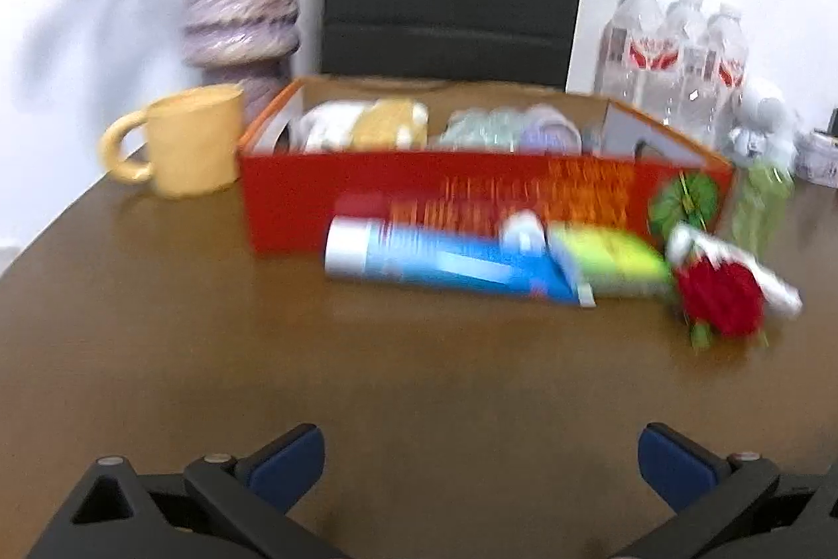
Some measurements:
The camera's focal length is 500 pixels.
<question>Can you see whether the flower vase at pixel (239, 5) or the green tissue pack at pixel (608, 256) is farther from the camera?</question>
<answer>The flower vase</answer>
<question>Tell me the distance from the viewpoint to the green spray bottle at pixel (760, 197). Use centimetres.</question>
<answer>About 28.2 centimetres</answer>
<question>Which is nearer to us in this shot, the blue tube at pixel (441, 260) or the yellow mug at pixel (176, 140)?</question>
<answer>The blue tube</answer>
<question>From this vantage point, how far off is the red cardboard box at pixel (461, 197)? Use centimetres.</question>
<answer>About 28.3 centimetres</answer>
